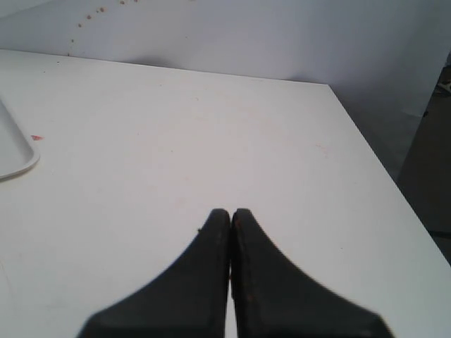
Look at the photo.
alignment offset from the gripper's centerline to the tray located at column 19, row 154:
left 24 cm, down 7 cm
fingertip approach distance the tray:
29 cm
